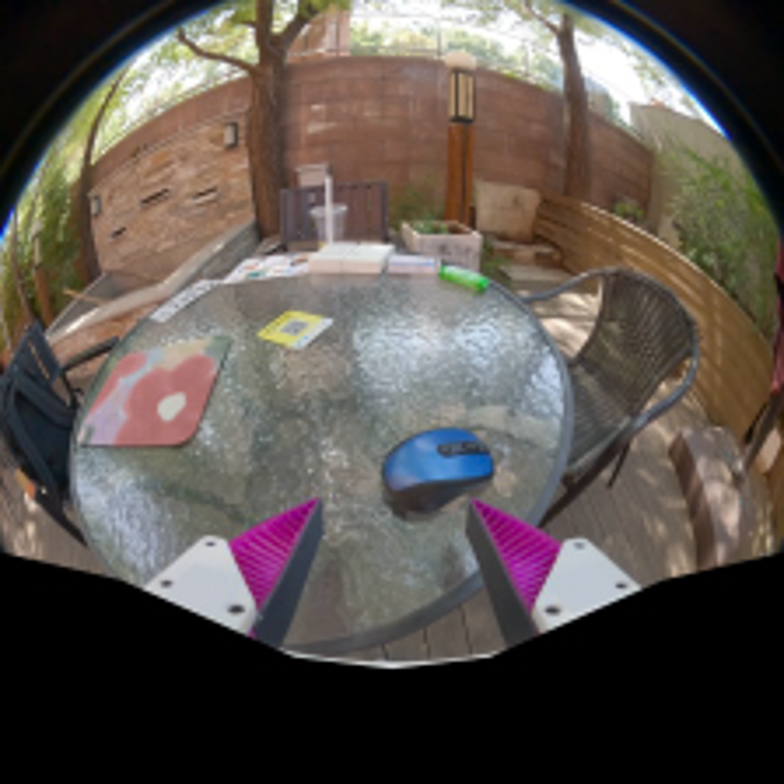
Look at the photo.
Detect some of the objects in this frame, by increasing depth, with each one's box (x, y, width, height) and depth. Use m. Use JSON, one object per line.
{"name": "blue computer mouse", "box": [382, 427, 112, 87], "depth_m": 0.223}
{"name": "floral mouse pad", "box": [77, 336, 154, 108], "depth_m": 0.313}
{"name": "yellow card", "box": [259, 312, 73, 38], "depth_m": 0.416}
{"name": "green bottle", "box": [438, 262, 52, 28], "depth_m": 0.529}
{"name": "white box", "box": [308, 242, 88, 31], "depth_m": 0.564}
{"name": "dark wicker chair", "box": [522, 270, 178, 255], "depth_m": 0.694}
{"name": "dark wicker chair", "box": [280, 182, 108, 70], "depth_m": 1.135}
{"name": "white planter box", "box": [402, 220, 81, 53], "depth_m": 1.663}
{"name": "beige cushion", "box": [476, 182, 66, 60], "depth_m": 2.912}

